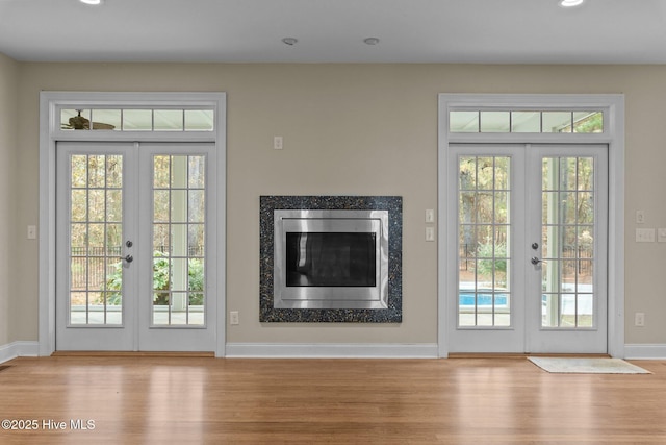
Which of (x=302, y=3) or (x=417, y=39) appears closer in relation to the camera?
(x=302, y=3)

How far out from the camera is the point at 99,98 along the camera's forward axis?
170 inches

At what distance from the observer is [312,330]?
14.2 ft

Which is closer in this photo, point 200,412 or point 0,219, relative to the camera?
point 200,412

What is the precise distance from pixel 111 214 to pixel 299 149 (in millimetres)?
1815

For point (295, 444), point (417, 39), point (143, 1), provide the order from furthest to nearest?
point (417, 39) > point (143, 1) > point (295, 444)

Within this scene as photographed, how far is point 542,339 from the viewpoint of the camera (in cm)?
437

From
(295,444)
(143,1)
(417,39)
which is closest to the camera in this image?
(295,444)

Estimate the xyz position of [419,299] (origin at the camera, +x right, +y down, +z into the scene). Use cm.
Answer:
(78, 69, 433)

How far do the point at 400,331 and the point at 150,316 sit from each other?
2268mm

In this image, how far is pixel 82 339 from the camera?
438 cm

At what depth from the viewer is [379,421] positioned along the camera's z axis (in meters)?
2.89

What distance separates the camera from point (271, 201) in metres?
4.32

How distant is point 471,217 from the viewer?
4.41 metres

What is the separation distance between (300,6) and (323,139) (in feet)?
4.37

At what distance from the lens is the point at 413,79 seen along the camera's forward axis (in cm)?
434

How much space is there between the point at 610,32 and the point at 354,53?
1.96 m

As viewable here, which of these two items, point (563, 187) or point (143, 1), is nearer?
point (143, 1)

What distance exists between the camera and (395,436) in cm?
269

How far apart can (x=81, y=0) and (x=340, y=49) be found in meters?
1.91

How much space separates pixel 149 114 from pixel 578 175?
3951 millimetres

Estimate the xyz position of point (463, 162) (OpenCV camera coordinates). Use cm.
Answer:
(119, -55, 440)

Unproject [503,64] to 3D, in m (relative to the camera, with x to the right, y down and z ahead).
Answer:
(1.53, -1.42, 4.33)
